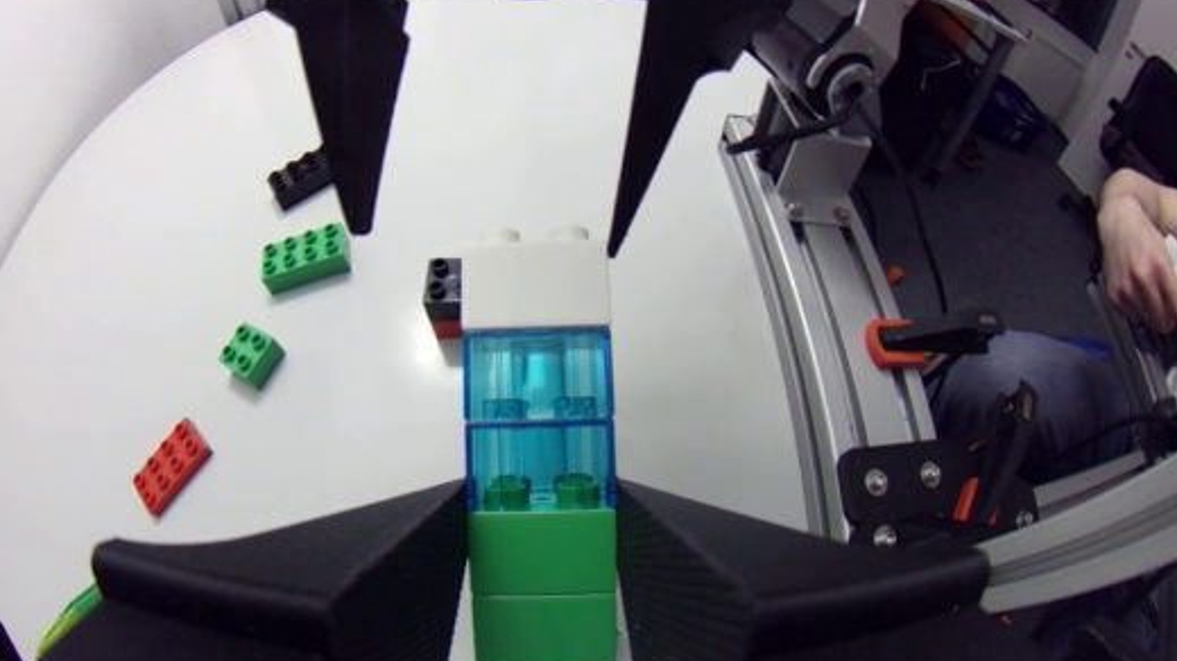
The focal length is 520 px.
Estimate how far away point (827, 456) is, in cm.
23.0
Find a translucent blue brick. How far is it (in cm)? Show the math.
Location: (539, 370)
Opposite edges: (465, 374), (610, 374)
Size in the image = 610 - 465 = 145 px
Real size ≈ 3.1 cm
Distance from the camera = focal length × real size / size in the image = 520 × 3.1 / 145 = 11.1 cm
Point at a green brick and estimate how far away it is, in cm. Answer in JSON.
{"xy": [544, 553], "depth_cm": 10.0}
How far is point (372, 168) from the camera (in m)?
0.143
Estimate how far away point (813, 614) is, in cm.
3.3
